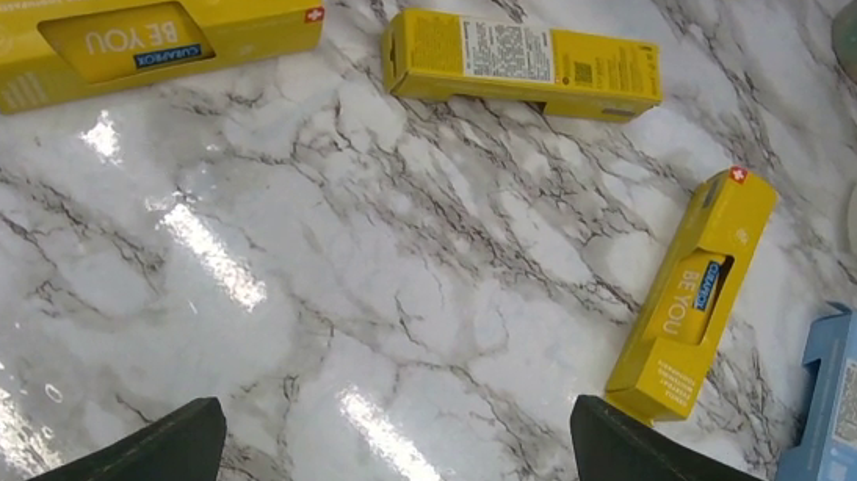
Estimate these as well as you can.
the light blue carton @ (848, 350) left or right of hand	right
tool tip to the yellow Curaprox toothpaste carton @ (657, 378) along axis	0.12 m
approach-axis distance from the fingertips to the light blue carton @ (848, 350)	0.16 m
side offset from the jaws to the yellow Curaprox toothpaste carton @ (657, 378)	0.14 m right
